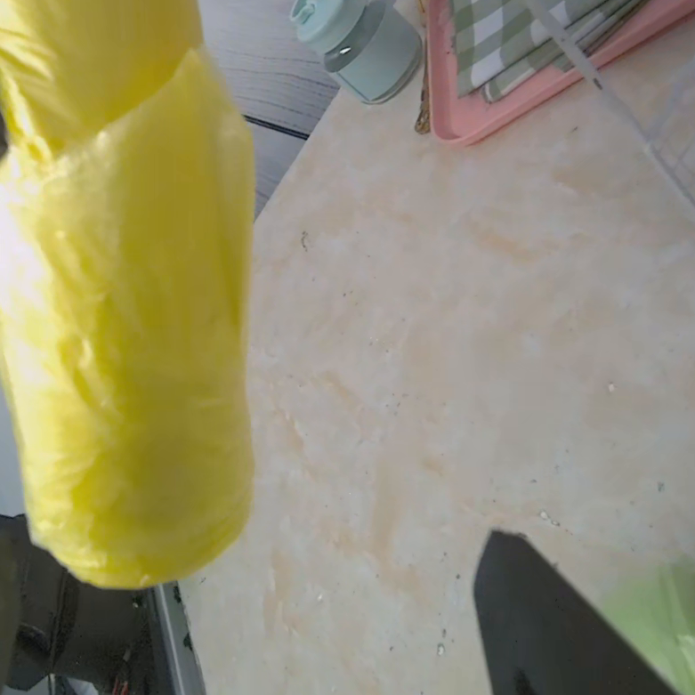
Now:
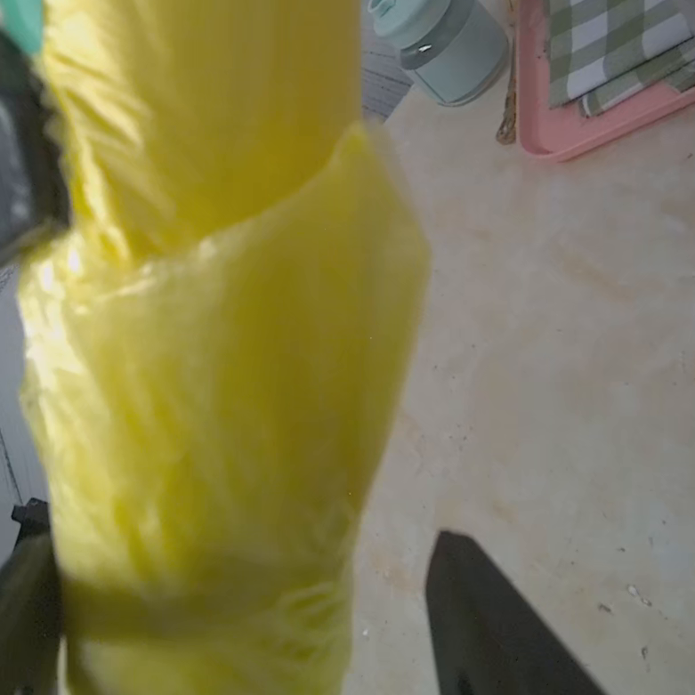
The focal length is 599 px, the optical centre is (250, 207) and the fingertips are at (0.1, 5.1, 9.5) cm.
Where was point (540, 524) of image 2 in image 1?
[465, 471]
